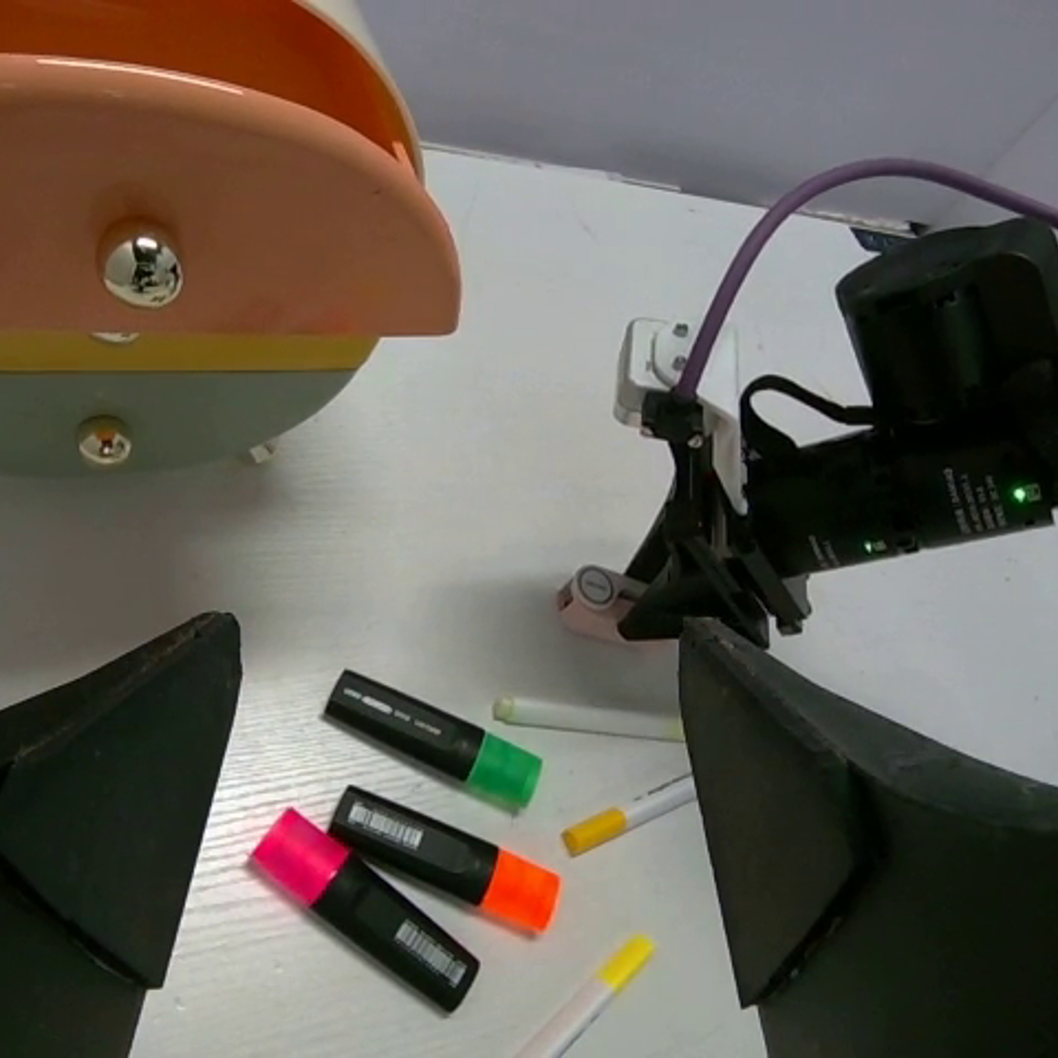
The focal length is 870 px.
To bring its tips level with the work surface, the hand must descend 0.255 m.
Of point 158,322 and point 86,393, point 86,393 is lower.
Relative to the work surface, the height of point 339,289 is 0.197 m.
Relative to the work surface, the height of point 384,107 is 0.218 m.
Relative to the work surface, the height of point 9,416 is 0.071 m.
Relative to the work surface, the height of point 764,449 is 0.146 m.
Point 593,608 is 0.024 m above the work surface.
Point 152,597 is 0.000 m above the work surface.
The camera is 0.382 m above the work surface.
